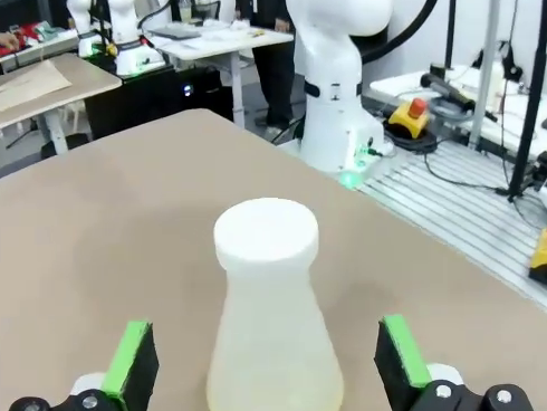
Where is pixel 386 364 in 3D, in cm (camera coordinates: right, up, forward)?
(3.8, -5.2, 12.3)

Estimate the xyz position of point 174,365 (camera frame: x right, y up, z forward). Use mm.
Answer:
(-85, -137, 321)

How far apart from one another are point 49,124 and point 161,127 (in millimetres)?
986

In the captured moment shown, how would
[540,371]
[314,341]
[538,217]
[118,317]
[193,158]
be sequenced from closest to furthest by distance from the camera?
[314,341] → [540,371] → [118,317] → [193,158] → [538,217]

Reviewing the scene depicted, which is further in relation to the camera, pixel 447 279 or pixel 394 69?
pixel 394 69

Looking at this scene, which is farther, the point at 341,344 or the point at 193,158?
the point at 193,158

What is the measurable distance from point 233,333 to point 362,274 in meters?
0.223

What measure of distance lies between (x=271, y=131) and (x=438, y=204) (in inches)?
83.93

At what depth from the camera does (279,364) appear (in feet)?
0.701

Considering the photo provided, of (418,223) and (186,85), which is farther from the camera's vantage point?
(186,85)

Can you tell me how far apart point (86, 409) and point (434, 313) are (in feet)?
1.112

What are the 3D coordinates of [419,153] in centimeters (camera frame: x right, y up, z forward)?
(34.7, 12.5, 91.7)

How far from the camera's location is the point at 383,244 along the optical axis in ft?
1.455

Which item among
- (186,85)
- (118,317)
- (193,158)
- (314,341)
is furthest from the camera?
(186,85)

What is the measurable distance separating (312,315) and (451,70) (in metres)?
1.449

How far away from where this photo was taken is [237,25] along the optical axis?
7.452 ft

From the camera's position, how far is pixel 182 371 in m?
0.316

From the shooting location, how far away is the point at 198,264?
42.9 centimetres

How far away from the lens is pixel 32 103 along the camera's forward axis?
139.5cm

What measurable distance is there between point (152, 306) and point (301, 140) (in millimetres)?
622

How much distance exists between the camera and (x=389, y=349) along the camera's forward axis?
0.122 m

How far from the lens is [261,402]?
0.227 metres

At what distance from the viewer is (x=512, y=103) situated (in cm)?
108.6
